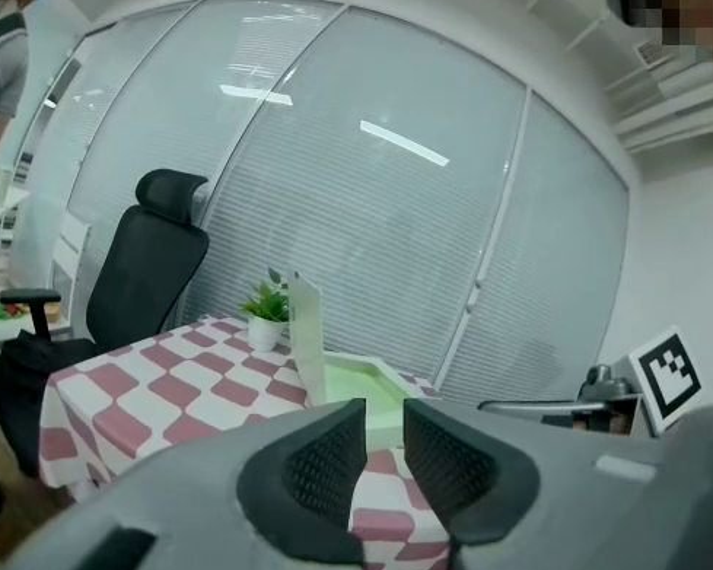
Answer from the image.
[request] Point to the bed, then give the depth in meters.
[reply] not found
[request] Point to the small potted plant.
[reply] (x=267, y=305)
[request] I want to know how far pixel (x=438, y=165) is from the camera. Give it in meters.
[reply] 0.794 meters
